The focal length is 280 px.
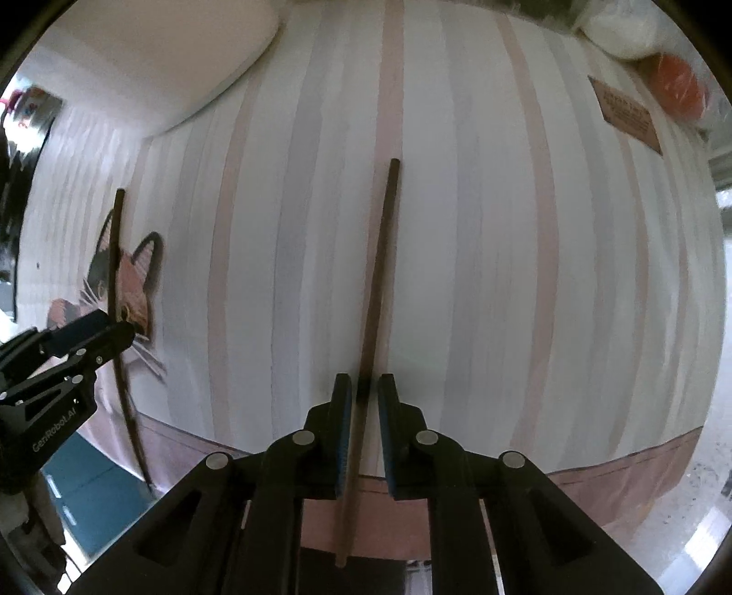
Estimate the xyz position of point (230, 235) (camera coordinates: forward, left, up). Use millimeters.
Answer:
(118, 63, 35)

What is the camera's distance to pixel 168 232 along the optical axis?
0.408 feet

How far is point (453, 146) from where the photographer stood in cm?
10.4

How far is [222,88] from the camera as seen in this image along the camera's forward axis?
0.111 metres

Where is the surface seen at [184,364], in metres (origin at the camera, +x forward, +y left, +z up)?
(0.132, 0.100, -0.029)

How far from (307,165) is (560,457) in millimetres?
194

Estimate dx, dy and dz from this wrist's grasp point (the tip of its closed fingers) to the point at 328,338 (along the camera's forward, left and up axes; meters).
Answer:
(-0.010, 0.017, 0.025)

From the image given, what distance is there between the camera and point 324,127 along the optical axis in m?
0.109

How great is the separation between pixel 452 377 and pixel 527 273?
0.180ft

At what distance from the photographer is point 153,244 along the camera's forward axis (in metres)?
0.127

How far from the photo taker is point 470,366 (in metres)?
0.112

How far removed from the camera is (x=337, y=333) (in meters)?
0.118

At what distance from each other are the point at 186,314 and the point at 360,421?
0.103 m

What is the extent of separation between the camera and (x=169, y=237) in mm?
125

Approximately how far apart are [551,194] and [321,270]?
0.109 m

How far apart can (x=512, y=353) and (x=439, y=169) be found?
84 millimetres

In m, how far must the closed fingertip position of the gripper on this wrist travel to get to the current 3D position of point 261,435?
0.061

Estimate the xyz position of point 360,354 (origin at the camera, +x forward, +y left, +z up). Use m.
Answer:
(0.119, 0.002, -0.018)

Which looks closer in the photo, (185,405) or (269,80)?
(269,80)

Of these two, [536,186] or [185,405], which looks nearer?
[536,186]

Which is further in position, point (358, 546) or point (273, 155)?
point (358, 546)

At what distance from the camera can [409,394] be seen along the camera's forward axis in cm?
11.8

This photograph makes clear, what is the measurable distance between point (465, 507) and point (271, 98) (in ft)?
0.589

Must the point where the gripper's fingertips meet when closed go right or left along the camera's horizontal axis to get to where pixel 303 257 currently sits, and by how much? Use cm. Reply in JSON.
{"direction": "left", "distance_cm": 2.7}

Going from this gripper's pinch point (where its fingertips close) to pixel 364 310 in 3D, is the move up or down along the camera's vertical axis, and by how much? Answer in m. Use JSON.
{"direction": "up", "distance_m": 0.037}
